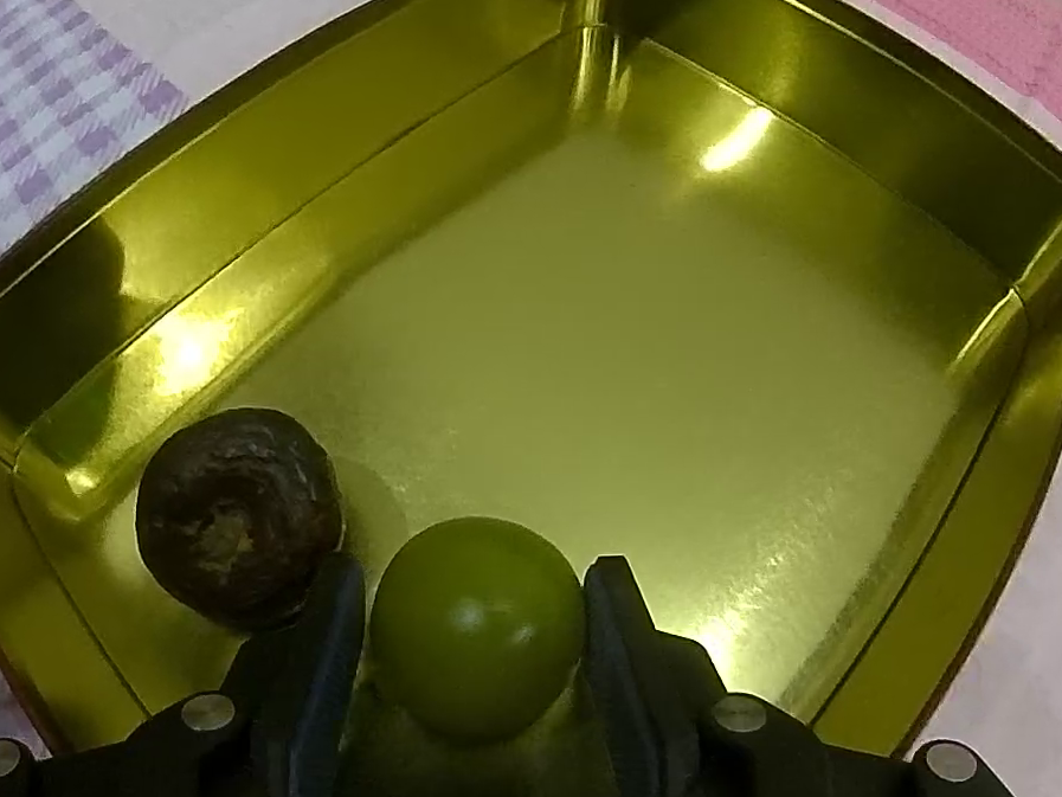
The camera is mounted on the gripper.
If the dark round fruit at (238, 500) were moved halfway toward the green fruit at (475, 632), would it then be right of the green fruit at (475, 632) in the camera's view?
A: yes
B: no
B
Tracing a straight line with your finger from the dark round fruit at (238, 500) toward the green fruit at (475, 632), do you move left or right?
A: right
B: left
A
If you pan a magnifier downward starting at the photo's top edge, which of the green fruit at (475, 632) or the dark round fruit at (238, 500) does it pass over first?
A: the green fruit
B: the dark round fruit
B
